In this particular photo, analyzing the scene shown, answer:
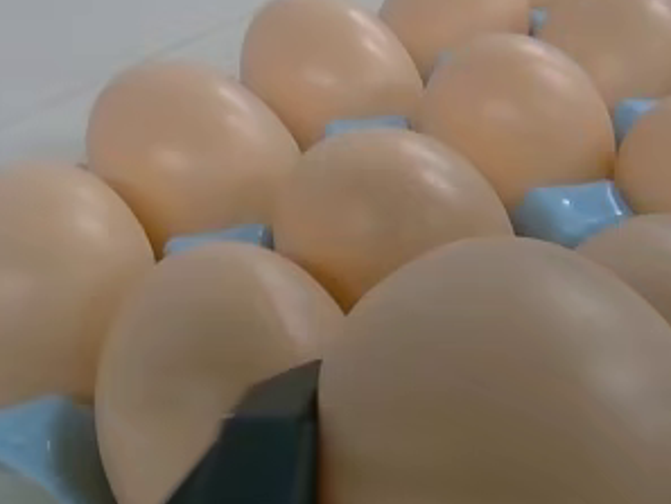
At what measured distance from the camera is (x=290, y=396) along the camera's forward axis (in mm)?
86

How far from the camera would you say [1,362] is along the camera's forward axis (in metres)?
0.131

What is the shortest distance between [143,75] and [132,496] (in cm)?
8.2

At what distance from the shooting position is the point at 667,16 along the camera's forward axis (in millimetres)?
214

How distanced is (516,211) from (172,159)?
6.2 cm

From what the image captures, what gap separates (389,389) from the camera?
0.255ft

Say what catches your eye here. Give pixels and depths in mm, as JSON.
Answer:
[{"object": "light blue egg carton", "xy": [3, 437], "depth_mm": 126}, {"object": "loose egg", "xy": [513, 468], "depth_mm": 72}]

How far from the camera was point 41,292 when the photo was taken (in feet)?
0.437

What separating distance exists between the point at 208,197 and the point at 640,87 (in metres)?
0.108

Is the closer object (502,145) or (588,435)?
(588,435)

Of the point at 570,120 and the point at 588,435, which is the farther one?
the point at 570,120

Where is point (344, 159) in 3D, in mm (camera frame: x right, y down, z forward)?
(2, -16, 155)

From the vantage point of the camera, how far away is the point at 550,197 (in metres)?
0.161

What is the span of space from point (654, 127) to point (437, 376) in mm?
110

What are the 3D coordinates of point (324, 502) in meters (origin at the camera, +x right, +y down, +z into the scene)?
(-0.001, 0.022, 0.079)

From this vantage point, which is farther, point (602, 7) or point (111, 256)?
point (602, 7)

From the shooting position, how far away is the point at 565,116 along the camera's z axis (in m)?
0.170

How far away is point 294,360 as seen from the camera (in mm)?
120
